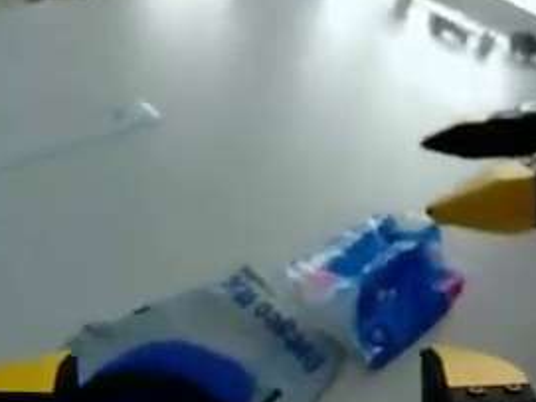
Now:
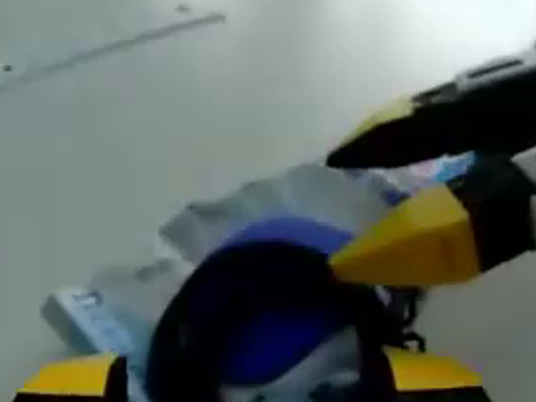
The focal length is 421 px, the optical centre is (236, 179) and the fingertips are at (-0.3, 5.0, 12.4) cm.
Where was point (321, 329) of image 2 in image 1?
out of view
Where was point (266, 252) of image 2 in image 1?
[139, 377]
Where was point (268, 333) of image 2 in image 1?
out of view
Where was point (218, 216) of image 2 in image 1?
[107, 338]
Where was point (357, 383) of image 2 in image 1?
out of view
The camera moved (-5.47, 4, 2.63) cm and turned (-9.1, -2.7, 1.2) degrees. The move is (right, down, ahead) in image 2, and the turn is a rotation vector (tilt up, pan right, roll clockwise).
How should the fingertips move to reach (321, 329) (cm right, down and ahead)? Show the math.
In image 1: out of view, so can't triangulate
Estimated depth ≈ 19.1 cm
Right of the camera ≈ 4.1 cm
Down from the camera ≈ 7.2 cm
Offset = (right, down, depth) - fingertips = (4.1, 7.2, 19.1) - (-0.3, 5.0, 12.4) = (4.4, 2.2, 6.7) cm
Between the fingers? no
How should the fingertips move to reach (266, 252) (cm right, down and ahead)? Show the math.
In image 1: (139, 377)
Lens distortion: too large to triangulate
Estimated depth ≈ 20.0 cm
Right of the camera = (x - centre x) × depth / focal length = (266 - 236) × 20.0 / 421 = 1.4 cm
Down from the camera = (y - centre y) × depth / focal length = (252 - 179) × 20.0 / 421 = 3.5 cm
Offset = (right, down, depth) - fingertips = (1.4, 3.5, 20.0) - (-0.3, 5.0, 12.4) = (1.7, -1.5, 7.6) cm
Between the fingers? no
